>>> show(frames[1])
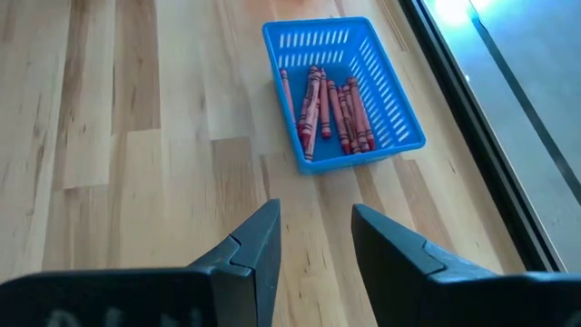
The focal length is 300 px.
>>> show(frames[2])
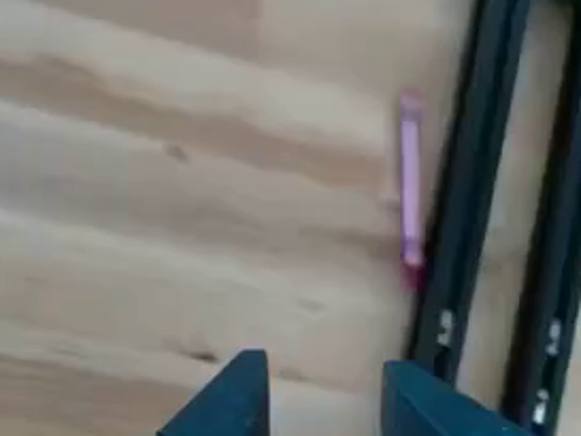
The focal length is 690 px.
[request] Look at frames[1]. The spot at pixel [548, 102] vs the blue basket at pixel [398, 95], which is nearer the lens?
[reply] That's the blue basket at pixel [398, 95].
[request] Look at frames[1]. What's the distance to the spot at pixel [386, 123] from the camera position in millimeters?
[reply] Roughly 292 mm from the viewpoint.
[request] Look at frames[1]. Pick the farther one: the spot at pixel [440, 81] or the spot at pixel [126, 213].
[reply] The spot at pixel [440, 81] is further away.
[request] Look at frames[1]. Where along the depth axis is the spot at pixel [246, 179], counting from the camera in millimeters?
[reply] The camera is 273 mm from the spot at pixel [246, 179].
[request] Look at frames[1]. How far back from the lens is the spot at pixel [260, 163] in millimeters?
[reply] It's roughly 281 mm from the lens.
